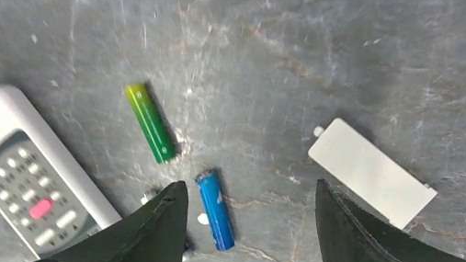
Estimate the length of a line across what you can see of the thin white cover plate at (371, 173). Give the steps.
Real size: about 6.4 cm
Opposite edges: (314, 134), (418, 213)
Size in the image = sqrt((418 - 314)^2 + (213 - 134)^2) = 131 px
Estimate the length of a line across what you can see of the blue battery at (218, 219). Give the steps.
Real size: about 4.3 cm
Opposite edges: (206, 172), (226, 249)
Size in the image = sqrt((226 - 206)^2 + (249 - 172)^2) = 80 px
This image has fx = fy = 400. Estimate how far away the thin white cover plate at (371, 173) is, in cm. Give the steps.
Depth = focal length * real size / size in the image = 400 * 6.4 / 131 = 19.5 cm
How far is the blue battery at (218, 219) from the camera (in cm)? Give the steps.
Depth = focal length * real size / size in the image = 400 * 4.3 / 80 = 21.5 cm
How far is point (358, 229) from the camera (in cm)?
9.5
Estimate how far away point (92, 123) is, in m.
0.22
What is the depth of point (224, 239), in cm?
21.1
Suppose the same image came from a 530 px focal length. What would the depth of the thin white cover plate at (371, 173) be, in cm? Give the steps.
Depth = focal length * real size / size in the image = 530 * 6.4 / 131 = 25.9 cm
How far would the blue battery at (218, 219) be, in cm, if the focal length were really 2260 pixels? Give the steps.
Depth = focal length * real size / size in the image = 2260 * 4.3 / 80 = 121.5 cm
